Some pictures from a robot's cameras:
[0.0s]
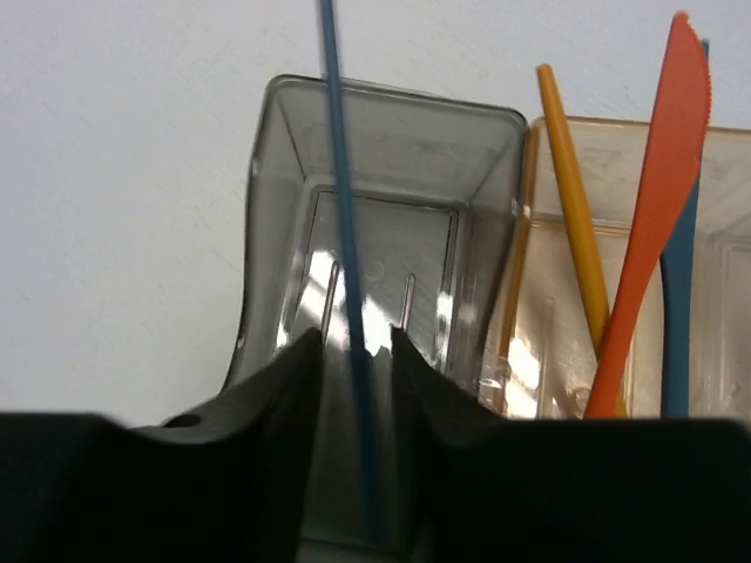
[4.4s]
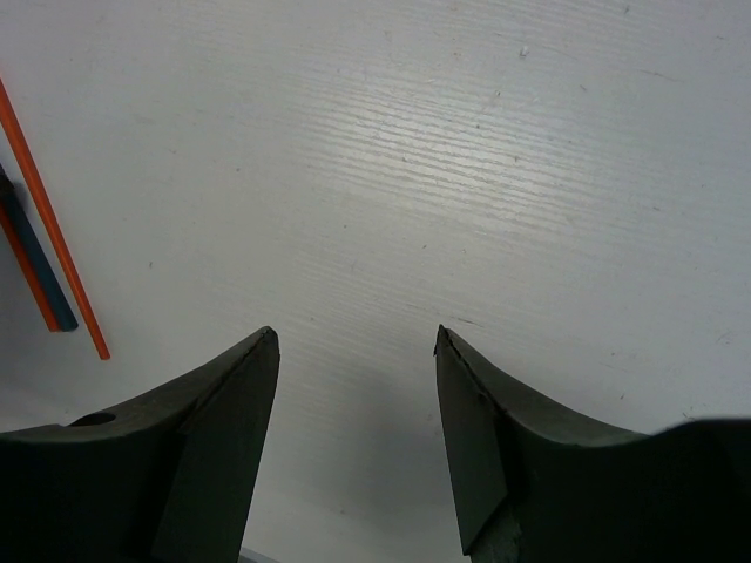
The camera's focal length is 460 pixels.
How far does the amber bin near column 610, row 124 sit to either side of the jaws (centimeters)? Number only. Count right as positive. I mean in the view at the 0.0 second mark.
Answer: +7.8
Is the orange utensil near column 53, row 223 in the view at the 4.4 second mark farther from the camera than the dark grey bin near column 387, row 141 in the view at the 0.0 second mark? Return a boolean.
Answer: True
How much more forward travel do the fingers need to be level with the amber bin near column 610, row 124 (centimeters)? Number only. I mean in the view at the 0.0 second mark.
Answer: 4.7
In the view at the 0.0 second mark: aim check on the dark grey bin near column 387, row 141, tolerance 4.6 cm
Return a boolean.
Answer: True
